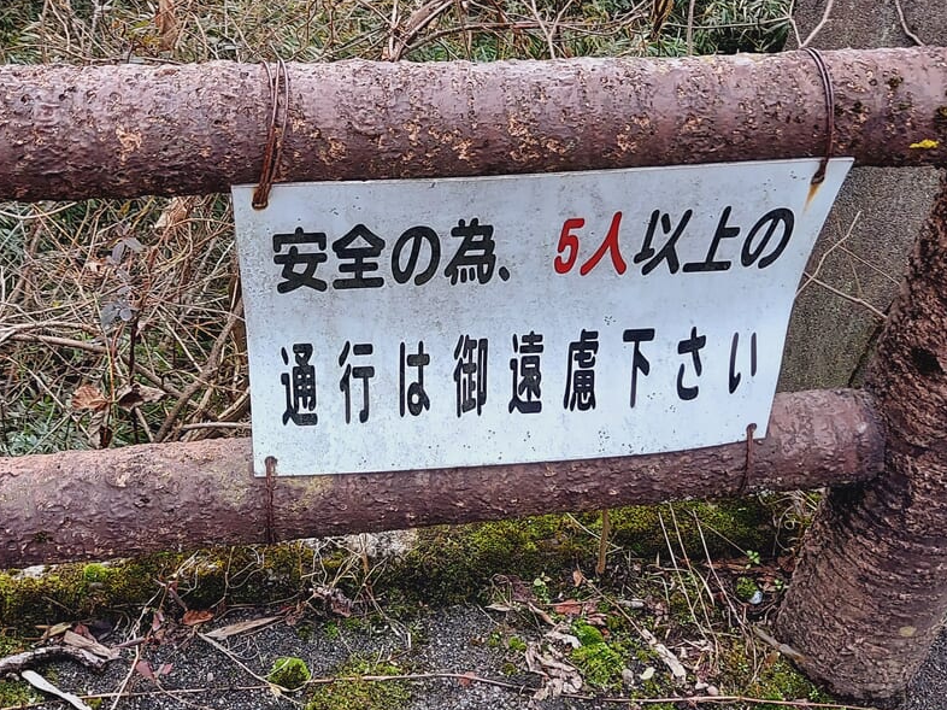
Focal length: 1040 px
Input: Can u tell how long the white metal sign at (x=521, y=312) is
Use cm.
Output: Around 44.5 cm.
